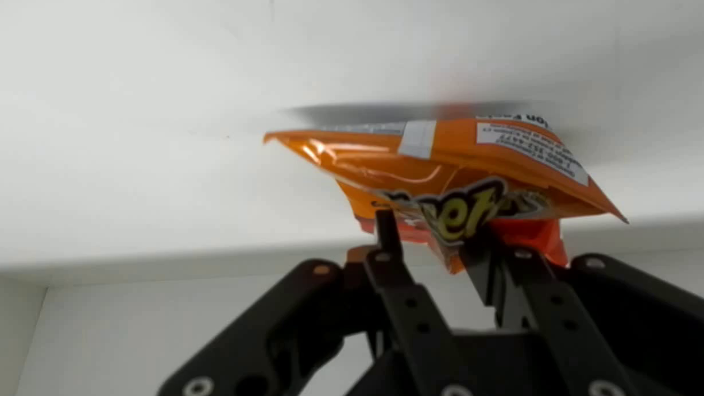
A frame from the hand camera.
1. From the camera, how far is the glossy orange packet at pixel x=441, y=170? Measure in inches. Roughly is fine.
around 5 in
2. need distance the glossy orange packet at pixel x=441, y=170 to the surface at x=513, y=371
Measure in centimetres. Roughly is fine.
around 7 cm
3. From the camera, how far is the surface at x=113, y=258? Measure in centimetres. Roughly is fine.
around 35 cm
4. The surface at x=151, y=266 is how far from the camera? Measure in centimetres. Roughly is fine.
around 37 cm
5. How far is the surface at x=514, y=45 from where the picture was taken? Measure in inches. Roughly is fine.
around 5 in
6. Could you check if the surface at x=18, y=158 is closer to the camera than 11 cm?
no
